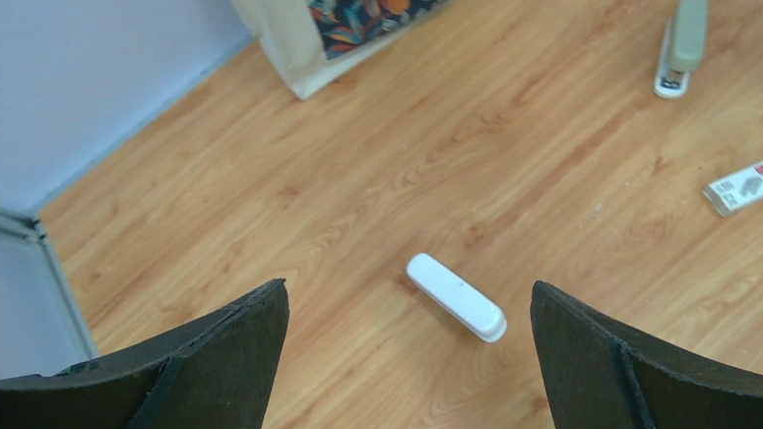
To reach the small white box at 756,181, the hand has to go right.
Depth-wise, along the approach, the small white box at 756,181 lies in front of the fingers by 204 mm.
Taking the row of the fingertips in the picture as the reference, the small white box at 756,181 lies above it.
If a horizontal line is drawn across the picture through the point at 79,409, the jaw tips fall above it.
